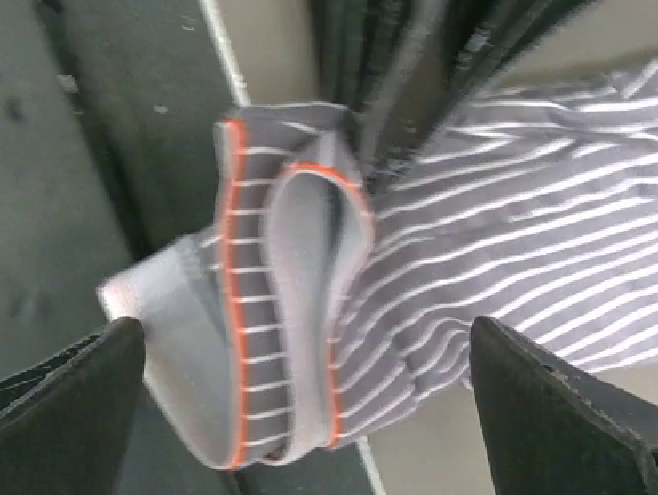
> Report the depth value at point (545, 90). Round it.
Roughly 19 centimetres.
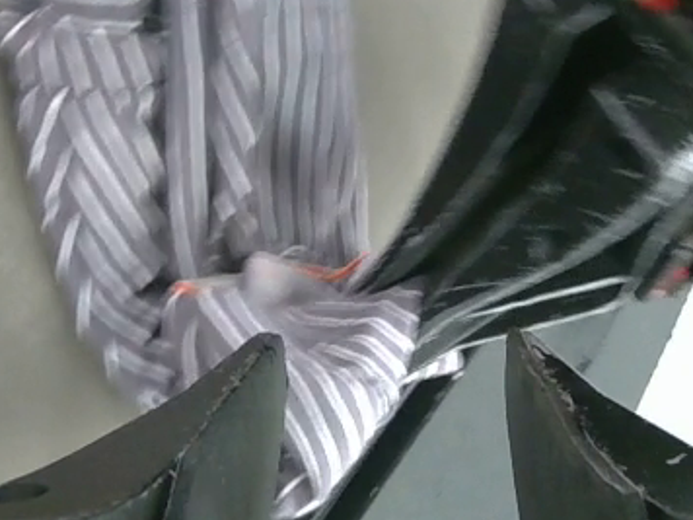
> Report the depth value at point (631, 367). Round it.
Roughly 38 centimetres.
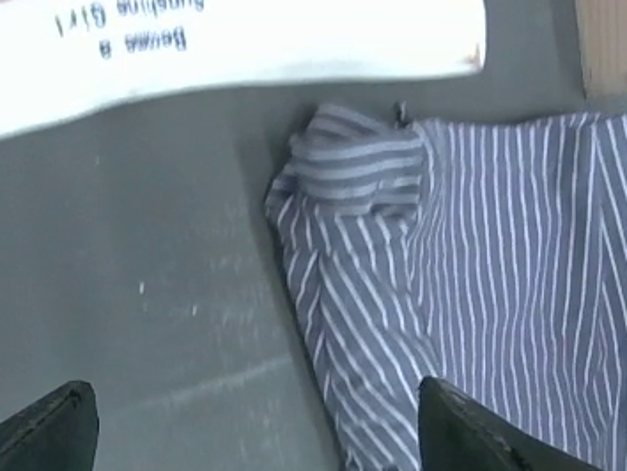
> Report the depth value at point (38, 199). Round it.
Roughly 22 centimetres.
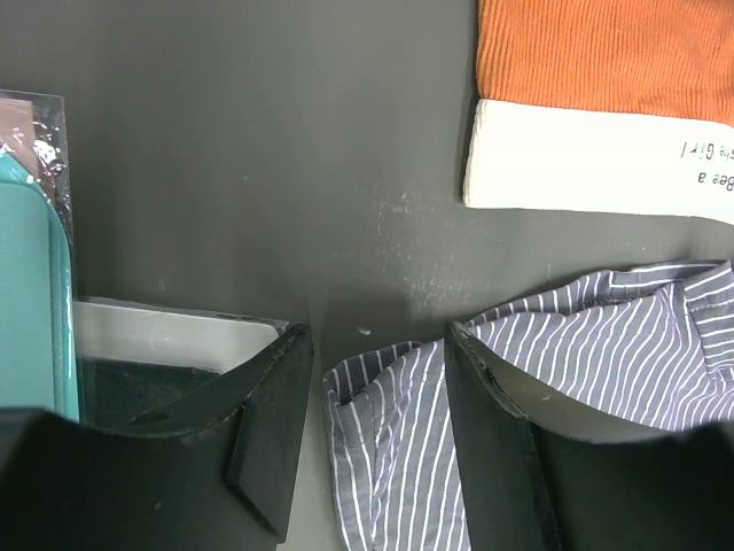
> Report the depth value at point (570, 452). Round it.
Roughly 5 centimetres.
